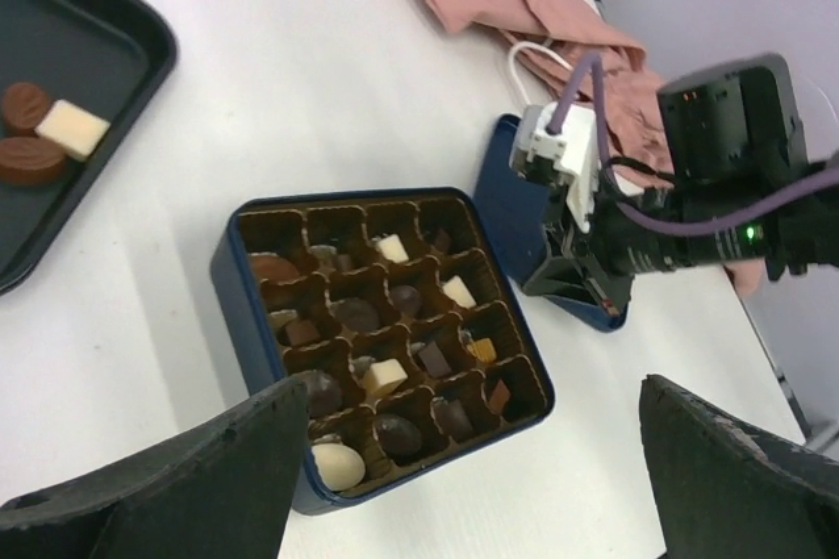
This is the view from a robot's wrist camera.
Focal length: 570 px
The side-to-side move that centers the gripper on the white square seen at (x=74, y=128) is 23.2 centimetres left.
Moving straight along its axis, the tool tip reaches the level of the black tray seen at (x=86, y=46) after 28.9 centimetres.
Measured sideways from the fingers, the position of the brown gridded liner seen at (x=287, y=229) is 11.8 centimetres left.
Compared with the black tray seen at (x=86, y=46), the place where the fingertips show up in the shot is lower.
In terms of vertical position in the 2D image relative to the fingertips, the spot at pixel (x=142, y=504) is further down.
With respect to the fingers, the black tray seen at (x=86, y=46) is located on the left.
